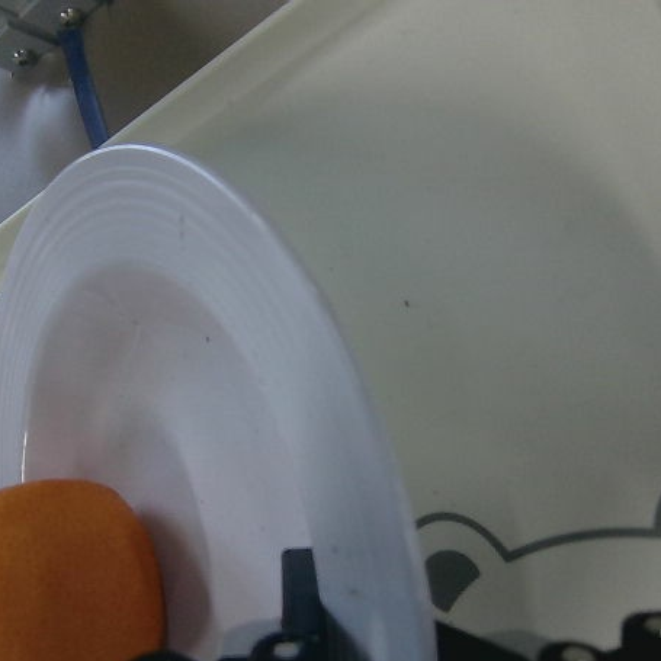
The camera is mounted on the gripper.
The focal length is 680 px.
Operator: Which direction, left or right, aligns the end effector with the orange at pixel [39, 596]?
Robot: left
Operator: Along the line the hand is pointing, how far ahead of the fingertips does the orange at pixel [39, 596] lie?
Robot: Estimated 0.026 m.
